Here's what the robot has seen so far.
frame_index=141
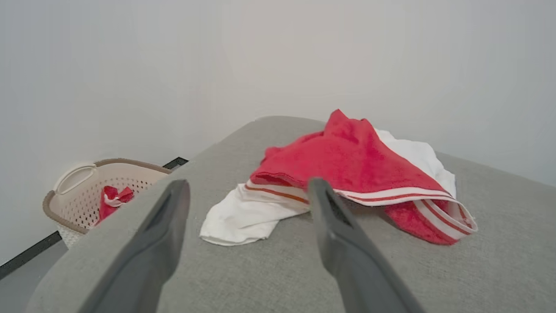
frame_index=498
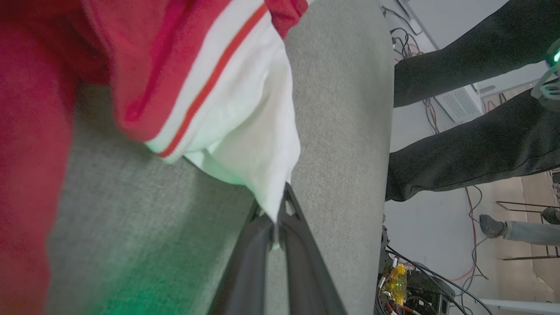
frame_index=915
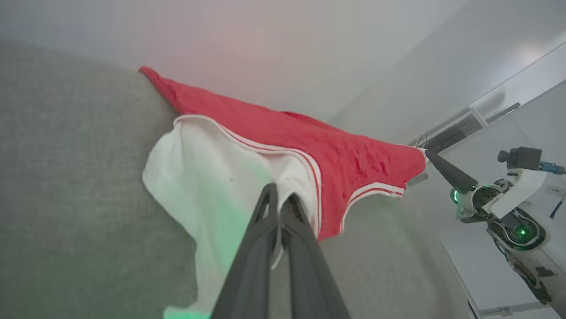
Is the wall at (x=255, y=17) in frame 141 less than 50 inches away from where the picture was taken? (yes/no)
yes
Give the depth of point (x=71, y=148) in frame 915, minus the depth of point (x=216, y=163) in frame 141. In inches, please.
-8.6 inches
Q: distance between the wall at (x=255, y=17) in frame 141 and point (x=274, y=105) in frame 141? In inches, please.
approximately 8.6 inches
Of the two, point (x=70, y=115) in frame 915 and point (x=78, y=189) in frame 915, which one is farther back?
point (x=70, y=115) in frame 915
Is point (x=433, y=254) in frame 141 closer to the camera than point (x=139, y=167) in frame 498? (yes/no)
no
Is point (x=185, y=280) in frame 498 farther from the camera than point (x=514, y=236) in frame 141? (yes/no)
no
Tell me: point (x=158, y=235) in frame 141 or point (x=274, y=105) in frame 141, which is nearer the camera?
point (x=158, y=235) in frame 141
